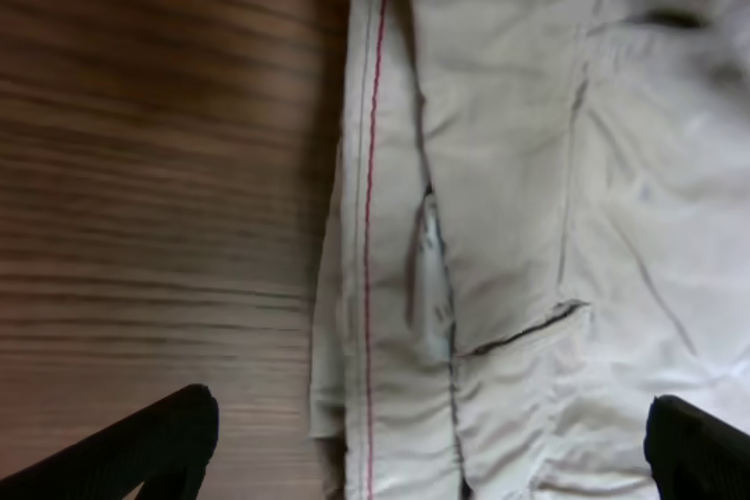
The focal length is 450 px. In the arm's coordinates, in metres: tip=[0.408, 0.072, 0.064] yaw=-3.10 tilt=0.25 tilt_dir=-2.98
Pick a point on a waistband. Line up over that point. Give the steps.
Waistband: at (336, 278)
Spot straight below the gripper: (382, 262)
Error right in the picture: about -0.016 m
Error up in the picture: about -0.006 m
Picture right, in the arm's axes = (cos(yaw), sin(yaw)) = (cos(-3.10), sin(-3.10)) = (-0.999, -0.042)
Picture up, in the arm's axes = (-sin(yaw), cos(yaw)) = (0.042, -0.999)
Move = error right * picture right + error up * picture up = -0.016 * (-0.999, -0.042) + (-0.006) * (0.042, -0.999) = (0.016, 0.007) m
Goal = tip + move = (0.408, 0.072) + (0.016, 0.007) = (0.424, 0.079) m
Length of the move = sqrt(0.016^2 + 0.007^2) = 0.017 m
Lined up before the move (within 0.02 m)? 0.017 < 0.02, so yes
